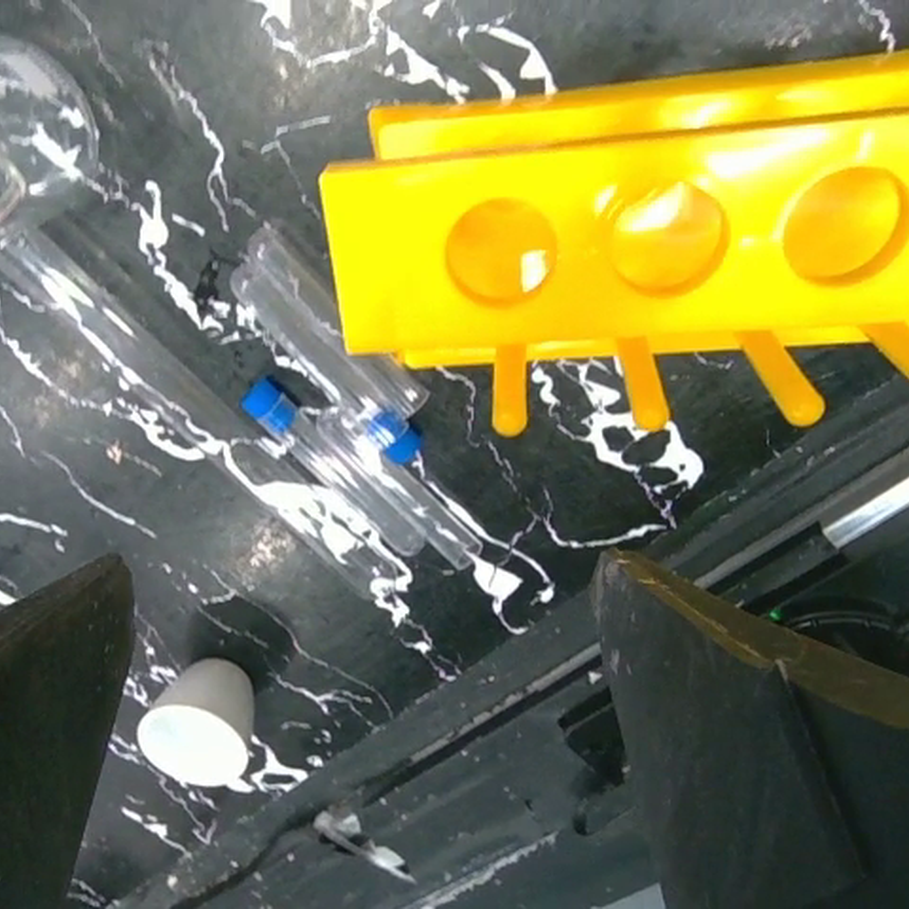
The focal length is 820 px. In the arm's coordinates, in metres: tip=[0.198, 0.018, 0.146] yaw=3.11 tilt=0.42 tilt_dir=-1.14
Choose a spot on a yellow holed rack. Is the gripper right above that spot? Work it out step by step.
Yellow holed rack: at (896, 199)
Where the gripper would land: (427, 320)
Offset right in the image ≈ 0.096 m
Offset up in the image ≈ 0.058 m
Image right, in the arm's axes = (cos(yaw), sin(yaw)) = (cos(3.11), sin(3.11)) = (-1.000, 0.032)
Image up, in the arm's axes = (-sin(yaw), cos(yaw)) = (-0.032, -1.000)
Move = offset right × image right + offset up × image up = 0.096 × (-1.000, 0.032) + 0.058 × (-0.032, -1.000) = (-0.098, -0.055) m
Goal = tip + move = (0.198, 0.018) + (-0.098, -0.055) = (0.100, -0.037) m
Length of the move = √((-0.098)² + (-0.055)²) = 0.112 m
Lined up (within 0.02 m)? 0.112 ≥ 0.02, so no
